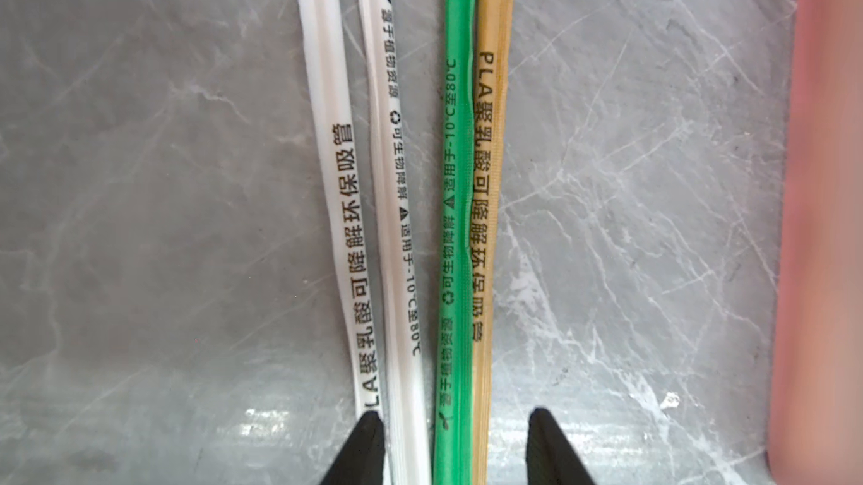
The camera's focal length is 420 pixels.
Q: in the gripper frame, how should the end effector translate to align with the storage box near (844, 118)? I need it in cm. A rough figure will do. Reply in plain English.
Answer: I'd say 13 cm to the right and 4 cm up.
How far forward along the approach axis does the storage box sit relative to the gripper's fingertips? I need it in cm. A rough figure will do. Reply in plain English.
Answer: 8 cm ahead.
